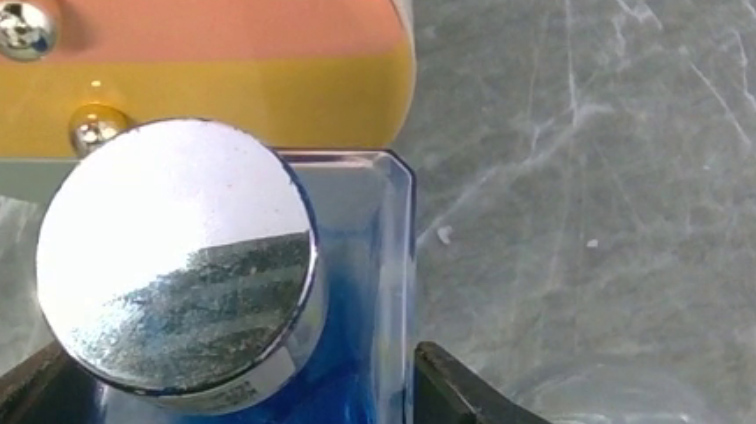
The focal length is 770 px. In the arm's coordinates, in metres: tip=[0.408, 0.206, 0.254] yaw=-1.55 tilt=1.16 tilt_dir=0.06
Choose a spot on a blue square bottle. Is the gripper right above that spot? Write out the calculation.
Blue square bottle: pixel (348, 393)
Spot straight below the gripper: (251, 361)
Offset right in the picture ≈ 0.019 m
Offset up in the picture ≈ -0.008 m
Picture right, in the arm's axes = (cos(yaw), sin(yaw)) = (cos(-1.55), sin(-1.55)) = (0.021, -1.000)
Picture up, in the arm's axes = (-sin(yaw), cos(yaw)) = (1.000, 0.021)
Move = offset right · picture right + offset up · picture up = 0.019 · (0.021, -1.000) + (-0.008) · (1.000, 0.021) = (-0.008, -0.019) m
Goal = tip + move = (0.408, 0.206) + (-0.008, -0.019) = (0.400, 0.187) m
Distance to move = √((-0.008)² + (-0.019)²) = 0.021 m
Lined up (within 0.02 m)? 0.021 ≥ 0.02, so no
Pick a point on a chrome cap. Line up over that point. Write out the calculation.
Chrome cap: pixel (176, 255)
Spot straight below the gripper: (251, 361)
Offset right in the picture ≈ -0.004 m
Offset up in the picture ≈ 0.006 m
Picture right, in the arm's axes = (cos(yaw), sin(yaw)) = (cos(-1.55), sin(-1.55)) = (0.021, -1.000)
Picture up, in the arm's axes = (-sin(yaw), cos(yaw)) = (1.000, 0.021)
Move = offset right · picture right + offset up · picture up = -0.004 · (0.021, -1.000) + 0.006 · (1.000, 0.021) = (0.006, 0.004) m
Goal = tip + move = (0.408, 0.206) + (0.006, 0.004) = (0.414, 0.210) m
Distance to move = √(0.006² + 0.004²) = 0.007 m
Already lined up (within 0.02 m)? 0.007 < 0.02, so yes
